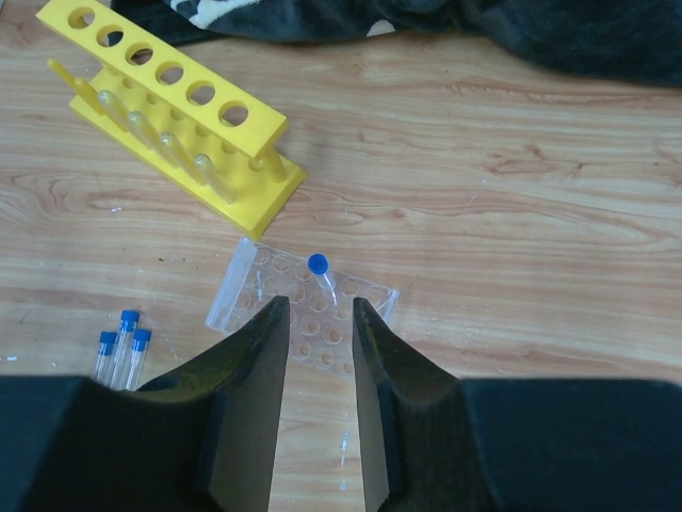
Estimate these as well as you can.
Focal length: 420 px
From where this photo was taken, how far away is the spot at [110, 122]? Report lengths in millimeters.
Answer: 391
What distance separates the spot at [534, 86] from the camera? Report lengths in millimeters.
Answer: 395
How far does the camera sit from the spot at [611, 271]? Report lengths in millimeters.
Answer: 346
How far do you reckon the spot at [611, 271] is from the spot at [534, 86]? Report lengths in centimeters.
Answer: 18.7
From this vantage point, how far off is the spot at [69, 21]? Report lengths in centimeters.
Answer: 32.9
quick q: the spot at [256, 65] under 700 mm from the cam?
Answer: yes
